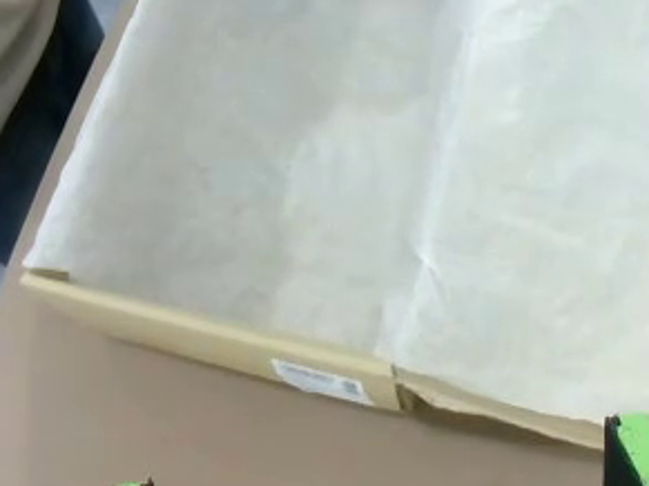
Estimate depth: the spot at pixel (592, 455).
46.5 cm

Which of the spot at pixel (346, 235) or the spot at pixel (7, 36) is the shorter distance from the camera?
The spot at pixel (346, 235)

Quick check: how far is the spot at pixel (7, 36) from the spot at pixel (507, 212)?
46.6 cm

